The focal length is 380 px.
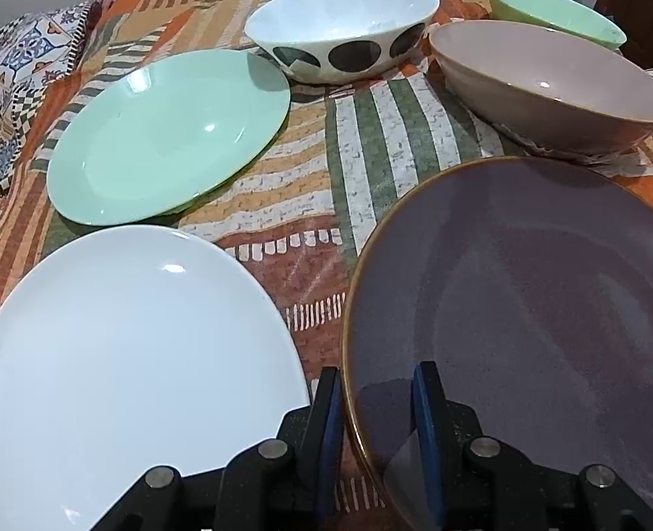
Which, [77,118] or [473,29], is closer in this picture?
[473,29]

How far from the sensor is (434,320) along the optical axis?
0.437ft

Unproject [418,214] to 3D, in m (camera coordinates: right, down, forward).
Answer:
(0.037, -0.021, 0.150)

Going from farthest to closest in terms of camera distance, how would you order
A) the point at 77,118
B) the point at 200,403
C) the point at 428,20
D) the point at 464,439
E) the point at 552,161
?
the point at 77,118 > the point at 428,20 > the point at 552,161 > the point at 200,403 > the point at 464,439

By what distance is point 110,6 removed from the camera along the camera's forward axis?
49.8 cm

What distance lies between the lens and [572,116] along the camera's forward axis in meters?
0.136

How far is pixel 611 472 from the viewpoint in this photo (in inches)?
2.13

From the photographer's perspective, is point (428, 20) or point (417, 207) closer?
point (417, 207)

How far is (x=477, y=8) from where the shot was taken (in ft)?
1.039

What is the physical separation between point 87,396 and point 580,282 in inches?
9.02

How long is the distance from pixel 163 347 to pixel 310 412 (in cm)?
8.8

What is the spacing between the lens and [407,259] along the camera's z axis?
0.142 metres

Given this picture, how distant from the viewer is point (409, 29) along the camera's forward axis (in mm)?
204

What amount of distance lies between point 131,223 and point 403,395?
167 mm

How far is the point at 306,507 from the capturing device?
65 millimetres

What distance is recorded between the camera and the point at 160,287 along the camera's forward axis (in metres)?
0.163

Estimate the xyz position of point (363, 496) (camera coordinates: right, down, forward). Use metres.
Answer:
(0.010, 0.081, 0.115)

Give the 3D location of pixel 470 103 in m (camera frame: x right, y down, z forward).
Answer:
(0.075, -0.089, 0.182)

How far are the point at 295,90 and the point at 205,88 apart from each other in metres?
0.075

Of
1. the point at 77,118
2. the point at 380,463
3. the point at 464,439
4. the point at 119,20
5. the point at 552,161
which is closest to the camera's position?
the point at 464,439

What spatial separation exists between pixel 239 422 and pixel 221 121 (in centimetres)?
19.4

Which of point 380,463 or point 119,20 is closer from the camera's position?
point 380,463

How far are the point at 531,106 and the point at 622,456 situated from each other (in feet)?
0.513
